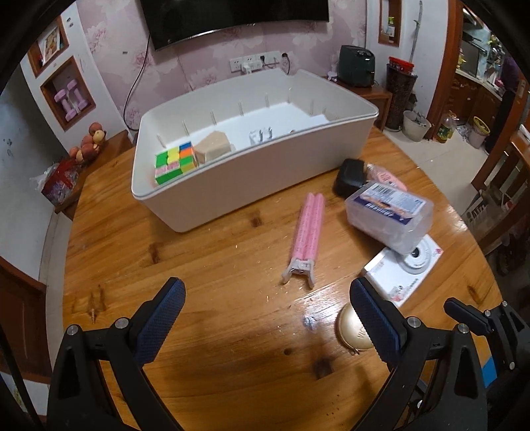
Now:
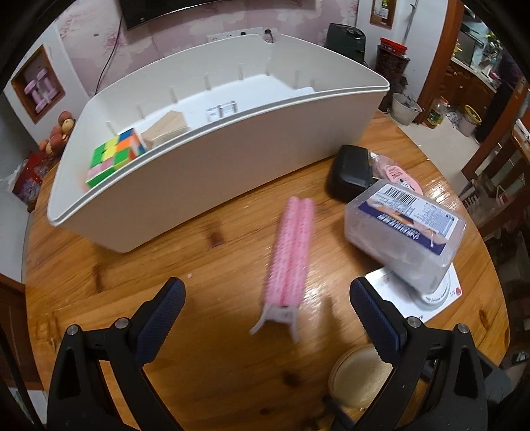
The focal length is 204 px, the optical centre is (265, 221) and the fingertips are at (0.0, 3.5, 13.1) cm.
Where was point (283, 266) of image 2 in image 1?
[303, 234]
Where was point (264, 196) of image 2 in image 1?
[290, 195]
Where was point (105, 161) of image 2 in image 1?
[170, 164]
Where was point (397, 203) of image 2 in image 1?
[380, 195]
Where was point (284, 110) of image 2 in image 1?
[305, 135]
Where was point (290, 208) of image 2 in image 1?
[308, 199]
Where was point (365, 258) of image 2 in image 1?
[362, 234]
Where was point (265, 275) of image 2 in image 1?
[291, 245]
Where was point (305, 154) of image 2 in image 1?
[319, 166]
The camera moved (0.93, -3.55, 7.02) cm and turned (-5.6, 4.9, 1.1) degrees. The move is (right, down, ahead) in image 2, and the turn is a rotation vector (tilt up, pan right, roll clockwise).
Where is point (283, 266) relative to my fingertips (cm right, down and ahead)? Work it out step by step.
Same point in image 1: (303, 234)
Lens distortion: small
With the camera's turn undone = (303, 234) rotated by (5.6, -4.9, -1.1) degrees = (285, 213)
Shift in y = 213 - 266 = -53 px
Pixels from centre = 213 - 221 = -8 px
Depth = (focal length * move down - pixels from centre * move ahead) / shift = (204 * (-3.55) - (-8) * 7.02) / (-53) = (-724.2 - (-56.16)) / (-53) = -668.04 / (-53) = 12.6 cm
Right of the camera = (x - centre x) * depth / focal length = (283 - 265) * 12.6 / 204 = 1.1 cm
Down from the camera = (y - centre y) * depth / focal length = (266 - 221) * 12.6 / 204 = 2.8 cm
Offset = (right, down, depth) - fingertips = (1.1, 2.8, 12.6) - (0.0, 3.5, 13.1) = (1.1, -0.7, -0.5) cm
Between the fingers? yes
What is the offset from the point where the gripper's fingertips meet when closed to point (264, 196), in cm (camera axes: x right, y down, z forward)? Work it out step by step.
Same point in image 1: (290, 195)
Lens distortion: small
With the camera's turn undone = (290, 195) rotated by (5.6, -4.9, -1.1) degrees = (272, 174)
Shift in y = 174 - 196 = -22 px
Pixels from centre = 174 - 221 = -47 px
Depth = (focal length * move down - pixels from centre * move ahead) / shift = (204 * (-3.55) - (-47) * 7.02) / (-22) = (-724.2 - (-329.94)) / (-22) = -394.26 / (-22) = 17.9 cm
Right of the camera = (x - centre x) * depth / focal length = (264 - 265) * 17.9 / 204 = -0.1 cm
Down from the camera = (y - centre y) * depth / focal length = (196 - 221) * 17.9 / 204 = -2.2 cm
Offset = (right, down, depth) - fingertips = (-0.1, -2.2, 17.9) - (0.0, 3.5, 13.1) = (-0.1, -5.7, 4.8) cm
Between the fingers? no
